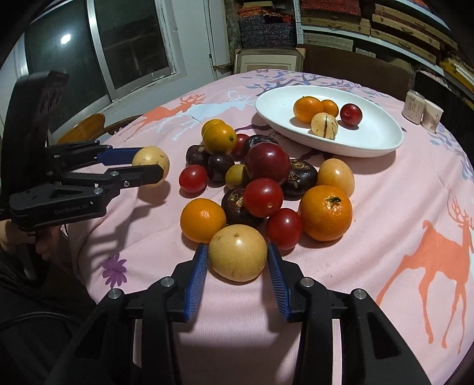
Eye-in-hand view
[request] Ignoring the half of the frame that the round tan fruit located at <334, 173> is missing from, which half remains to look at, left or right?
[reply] Right
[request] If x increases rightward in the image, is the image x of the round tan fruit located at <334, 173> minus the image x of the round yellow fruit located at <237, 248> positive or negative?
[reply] Positive
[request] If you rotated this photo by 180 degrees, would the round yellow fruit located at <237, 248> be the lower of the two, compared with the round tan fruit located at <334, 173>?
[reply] No
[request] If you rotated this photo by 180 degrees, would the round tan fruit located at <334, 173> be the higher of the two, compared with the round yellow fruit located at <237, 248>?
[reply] No
